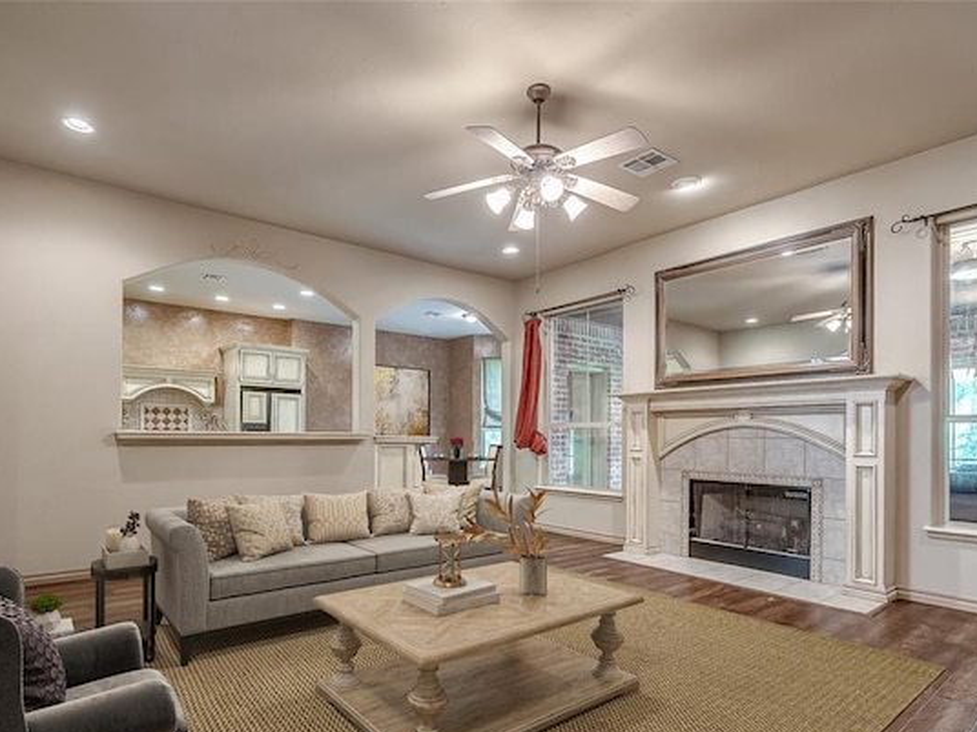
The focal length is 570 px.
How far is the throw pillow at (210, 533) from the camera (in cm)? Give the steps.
Opposite edges: (211, 499), (211, 561)
True span ≈ 35.2 cm
Span in pixels = 561 - 499 = 62 px
Depth = focal length · true span / span in pixels = 570 · 35.2 / 62 = 323.6 cm
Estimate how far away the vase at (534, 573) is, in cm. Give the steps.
Opposite edges: (532, 556), (532, 596)
True span ≈ 17.5 cm
Span in pixels = 596 - 556 = 40 px
Depth = focal length · true span / span in pixels = 570 · 17.5 / 40 = 249.4 cm
